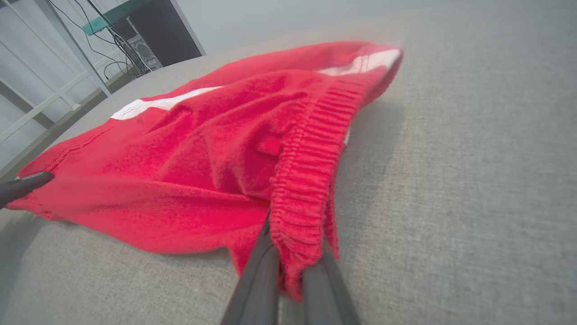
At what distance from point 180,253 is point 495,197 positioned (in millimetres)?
156

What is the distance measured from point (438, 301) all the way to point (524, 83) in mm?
128

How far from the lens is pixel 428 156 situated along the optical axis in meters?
0.107

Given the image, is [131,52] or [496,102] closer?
[496,102]

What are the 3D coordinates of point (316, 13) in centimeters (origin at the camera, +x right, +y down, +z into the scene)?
(7.2, -42.5, 55.8)

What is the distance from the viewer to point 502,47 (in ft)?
0.455

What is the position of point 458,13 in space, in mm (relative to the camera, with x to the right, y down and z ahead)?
(152, -150, 190)

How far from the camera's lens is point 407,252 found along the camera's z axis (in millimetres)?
87

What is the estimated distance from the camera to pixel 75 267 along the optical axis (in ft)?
0.518

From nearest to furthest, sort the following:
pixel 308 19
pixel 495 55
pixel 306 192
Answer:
pixel 306 192, pixel 495 55, pixel 308 19

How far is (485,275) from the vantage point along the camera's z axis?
0.245 ft

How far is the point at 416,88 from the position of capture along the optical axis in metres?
0.139

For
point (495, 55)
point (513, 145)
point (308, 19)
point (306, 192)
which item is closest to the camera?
point (306, 192)

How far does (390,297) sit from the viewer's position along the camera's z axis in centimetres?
8.1

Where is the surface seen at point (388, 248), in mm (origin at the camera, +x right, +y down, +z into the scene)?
(41, 28, 90)

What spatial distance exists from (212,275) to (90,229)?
0.136m

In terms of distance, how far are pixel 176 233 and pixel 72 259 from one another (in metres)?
0.111

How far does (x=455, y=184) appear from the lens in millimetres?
95

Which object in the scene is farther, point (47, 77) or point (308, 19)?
point (47, 77)

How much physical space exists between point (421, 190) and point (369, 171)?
0.082ft

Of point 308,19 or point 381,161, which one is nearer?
point 381,161

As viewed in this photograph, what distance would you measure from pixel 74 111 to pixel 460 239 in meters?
2.271

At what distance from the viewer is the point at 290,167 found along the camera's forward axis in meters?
0.078
